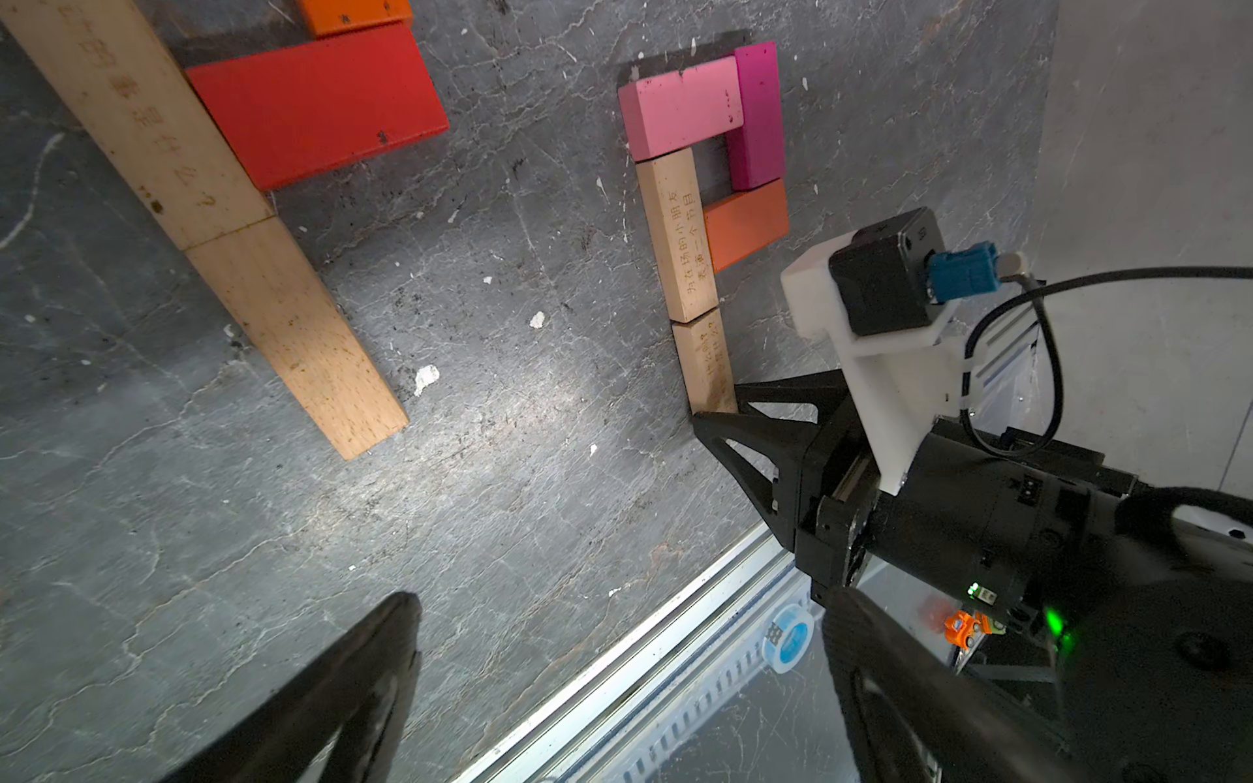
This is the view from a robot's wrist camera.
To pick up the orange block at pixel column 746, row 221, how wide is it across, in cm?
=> 3.1 centimeters
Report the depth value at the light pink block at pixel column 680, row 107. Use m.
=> 0.196 meters
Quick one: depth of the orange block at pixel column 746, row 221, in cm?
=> 23.4 centimeters
